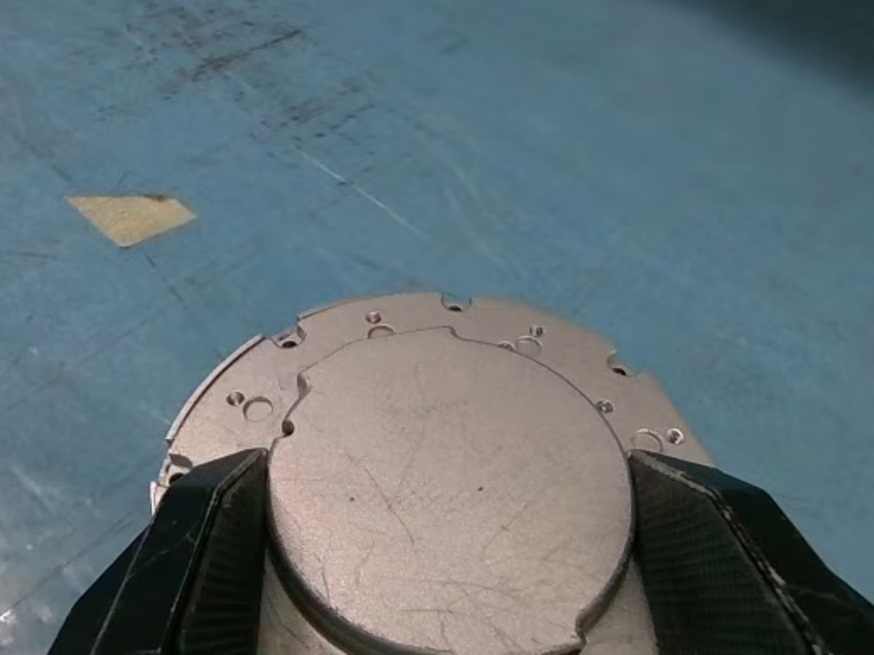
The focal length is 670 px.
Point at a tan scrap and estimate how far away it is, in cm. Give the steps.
Location: (130, 215)
Opposite edges: (90, 221), (191, 221)
Apparent size = 191 − 90 = 101 px
Physical size ≈ 2.7 cm
Depth = focal length × physical size / apparent size = 670 × 2.7 / 101 = 17.9 cm
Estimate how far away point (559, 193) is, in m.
0.207
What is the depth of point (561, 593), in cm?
8.5
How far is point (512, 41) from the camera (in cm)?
25.9
